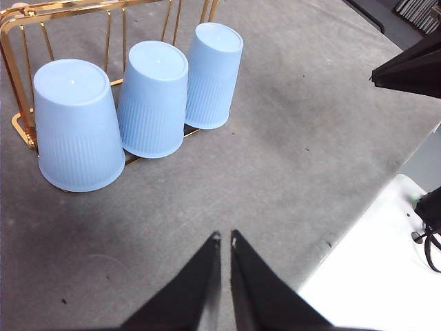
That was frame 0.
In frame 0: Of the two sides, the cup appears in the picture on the left.
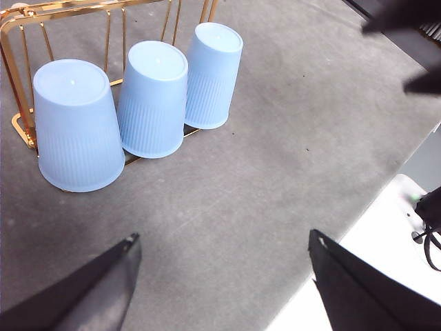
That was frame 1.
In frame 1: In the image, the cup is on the left.
